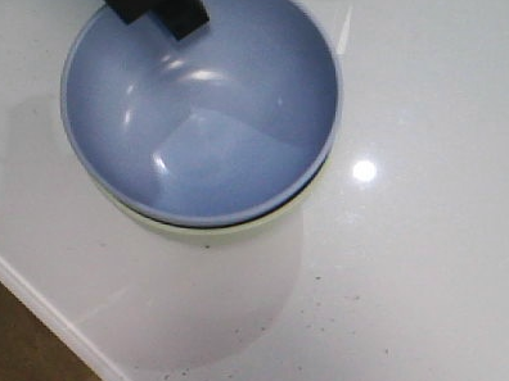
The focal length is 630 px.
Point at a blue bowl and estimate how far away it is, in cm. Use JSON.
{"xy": [203, 131], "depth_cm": 36.9}
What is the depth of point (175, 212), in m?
0.340
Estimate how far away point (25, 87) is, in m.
0.405
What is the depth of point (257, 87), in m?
0.362
